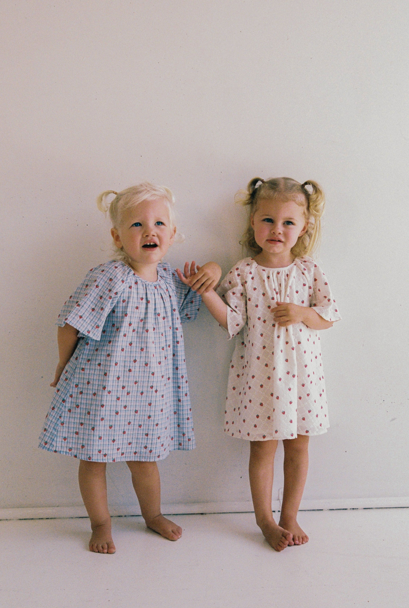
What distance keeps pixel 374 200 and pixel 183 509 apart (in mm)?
1100

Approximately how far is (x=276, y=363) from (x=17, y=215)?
0.84m

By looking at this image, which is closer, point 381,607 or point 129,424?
point 381,607

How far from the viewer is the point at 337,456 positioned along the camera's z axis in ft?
4.82

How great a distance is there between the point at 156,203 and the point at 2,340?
61 centimetres

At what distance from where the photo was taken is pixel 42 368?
1385mm

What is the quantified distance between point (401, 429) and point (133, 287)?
952mm

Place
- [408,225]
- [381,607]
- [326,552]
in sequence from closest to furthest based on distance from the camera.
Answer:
[381,607] < [326,552] < [408,225]

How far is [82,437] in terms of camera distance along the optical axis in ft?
3.95

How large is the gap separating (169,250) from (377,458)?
0.92 m

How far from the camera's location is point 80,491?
1.30 metres

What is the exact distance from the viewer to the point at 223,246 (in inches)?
55.2

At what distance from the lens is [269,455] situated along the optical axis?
133 cm

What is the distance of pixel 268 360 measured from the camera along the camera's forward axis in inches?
50.8

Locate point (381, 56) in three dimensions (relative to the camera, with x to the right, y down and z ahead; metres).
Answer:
(0.52, -0.72, 1.38)

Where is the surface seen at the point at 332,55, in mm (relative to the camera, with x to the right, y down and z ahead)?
(373, -722, 1367)

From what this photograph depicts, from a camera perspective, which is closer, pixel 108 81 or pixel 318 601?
pixel 318 601

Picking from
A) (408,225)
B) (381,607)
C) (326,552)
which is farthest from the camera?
(408,225)

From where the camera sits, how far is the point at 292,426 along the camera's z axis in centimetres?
124

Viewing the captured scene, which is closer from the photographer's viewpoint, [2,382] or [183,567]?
[183,567]

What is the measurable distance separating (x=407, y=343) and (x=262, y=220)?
0.62 meters

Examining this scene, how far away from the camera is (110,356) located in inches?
47.6

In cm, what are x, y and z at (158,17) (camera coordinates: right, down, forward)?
(-13, -80, 132)
